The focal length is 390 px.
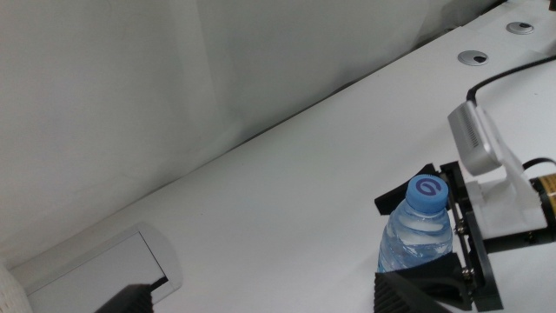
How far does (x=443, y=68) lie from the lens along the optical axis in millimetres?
655

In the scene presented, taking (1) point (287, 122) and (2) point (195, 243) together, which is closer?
(2) point (195, 243)

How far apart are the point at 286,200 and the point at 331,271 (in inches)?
4.48

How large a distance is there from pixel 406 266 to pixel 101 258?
1.207 feet

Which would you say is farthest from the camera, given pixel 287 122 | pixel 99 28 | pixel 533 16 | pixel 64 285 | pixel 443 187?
pixel 533 16

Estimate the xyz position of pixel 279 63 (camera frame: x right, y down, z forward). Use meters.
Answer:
(-0.004, -0.138, 0.565)

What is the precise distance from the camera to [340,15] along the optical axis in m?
0.59

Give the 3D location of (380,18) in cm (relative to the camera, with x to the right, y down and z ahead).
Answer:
(16.4, -23.3, 65.6)

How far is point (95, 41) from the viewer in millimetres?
393

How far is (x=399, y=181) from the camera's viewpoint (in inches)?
19.80

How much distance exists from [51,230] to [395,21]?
616 millimetres

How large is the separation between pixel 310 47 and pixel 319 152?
160 millimetres

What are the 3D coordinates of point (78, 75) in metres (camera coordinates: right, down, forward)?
(-0.206, -0.085, 0.401)

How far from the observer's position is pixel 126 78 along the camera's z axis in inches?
17.03

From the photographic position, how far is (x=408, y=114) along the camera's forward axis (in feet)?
1.92

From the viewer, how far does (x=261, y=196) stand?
0.52 m

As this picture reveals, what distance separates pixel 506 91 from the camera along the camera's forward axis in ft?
1.97

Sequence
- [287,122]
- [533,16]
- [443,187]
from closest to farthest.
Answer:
[443,187] < [287,122] < [533,16]

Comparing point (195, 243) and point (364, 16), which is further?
point (364, 16)

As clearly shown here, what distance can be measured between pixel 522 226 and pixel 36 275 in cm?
52.1

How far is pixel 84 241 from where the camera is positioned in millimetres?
511

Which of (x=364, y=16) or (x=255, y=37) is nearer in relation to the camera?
(x=255, y=37)

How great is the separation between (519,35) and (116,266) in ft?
2.46
